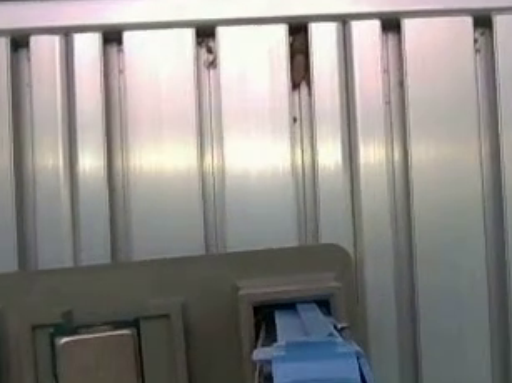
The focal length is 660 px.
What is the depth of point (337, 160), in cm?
28.4
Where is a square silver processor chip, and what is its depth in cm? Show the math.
Location: (97, 362)
Opposite edges: (57, 374), (138, 365)
Apparent size = sqrt((138 - 57)**2 + (374 - 365)**2) = 81 px
Actual size ~ 3.2 cm
Distance from the camera = focal length * actual size / apparent size = 660 * 3.2 / 81 = 26.1 cm
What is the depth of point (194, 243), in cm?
28.1
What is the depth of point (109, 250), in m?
0.281
